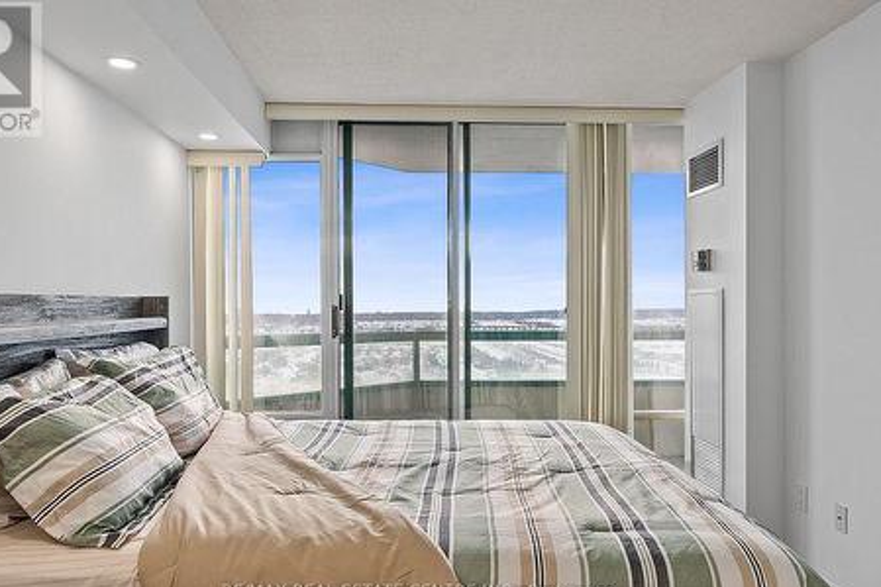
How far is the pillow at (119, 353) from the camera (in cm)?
254.4
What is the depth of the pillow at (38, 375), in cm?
205.5
